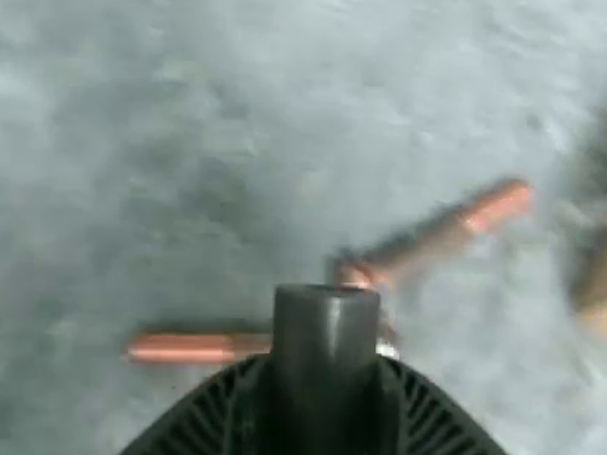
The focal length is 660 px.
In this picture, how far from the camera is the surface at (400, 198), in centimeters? 21.3cm
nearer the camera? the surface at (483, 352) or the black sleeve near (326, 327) The black sleeve near (326, 327)
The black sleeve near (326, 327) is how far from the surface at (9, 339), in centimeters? 11.4cm
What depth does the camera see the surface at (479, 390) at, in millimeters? 194mm
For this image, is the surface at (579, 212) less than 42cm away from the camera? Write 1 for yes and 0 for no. 1
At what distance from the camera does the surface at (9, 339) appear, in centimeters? 18.7cm
